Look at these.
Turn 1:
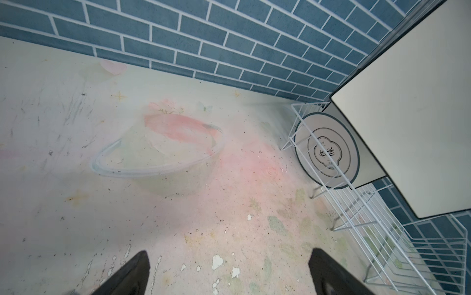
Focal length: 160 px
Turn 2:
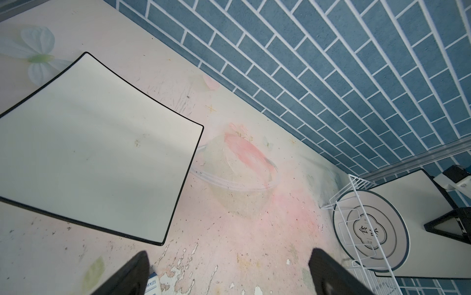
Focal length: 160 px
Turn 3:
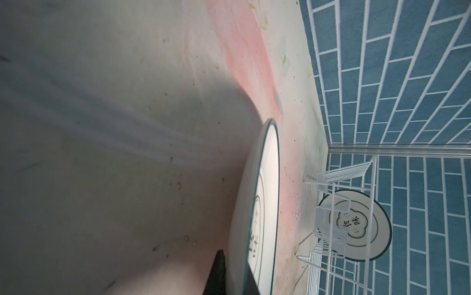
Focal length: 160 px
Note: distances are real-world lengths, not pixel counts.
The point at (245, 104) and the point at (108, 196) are 0.124m apart.
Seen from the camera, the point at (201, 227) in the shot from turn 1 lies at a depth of 0.291m.
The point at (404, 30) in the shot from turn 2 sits 0.378m from the camera.
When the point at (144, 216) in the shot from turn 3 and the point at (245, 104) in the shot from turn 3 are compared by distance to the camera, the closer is the point at (144, 216) in the shot from turn 3.
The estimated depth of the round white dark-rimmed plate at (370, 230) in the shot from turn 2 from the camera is 0.411m.
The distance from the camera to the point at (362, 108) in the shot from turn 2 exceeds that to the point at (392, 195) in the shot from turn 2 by 0.088m.
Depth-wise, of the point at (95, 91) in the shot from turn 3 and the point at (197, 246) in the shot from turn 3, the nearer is the point at (95, 91) in the shot from turn 3.
